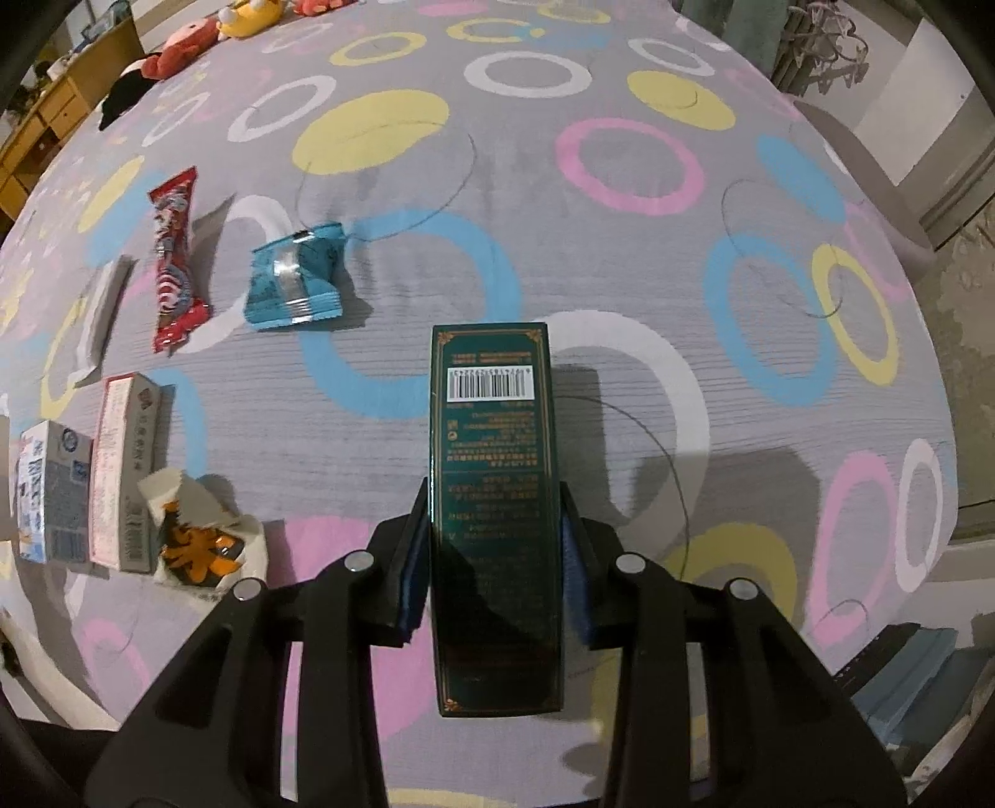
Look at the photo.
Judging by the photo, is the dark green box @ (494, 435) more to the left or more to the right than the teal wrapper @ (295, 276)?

right

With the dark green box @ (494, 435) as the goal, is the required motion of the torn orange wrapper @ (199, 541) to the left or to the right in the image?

right

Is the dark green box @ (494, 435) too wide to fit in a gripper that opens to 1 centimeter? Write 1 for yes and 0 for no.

1

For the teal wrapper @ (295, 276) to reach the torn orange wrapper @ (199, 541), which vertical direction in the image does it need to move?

down

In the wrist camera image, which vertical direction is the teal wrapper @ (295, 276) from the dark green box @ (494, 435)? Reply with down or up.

up

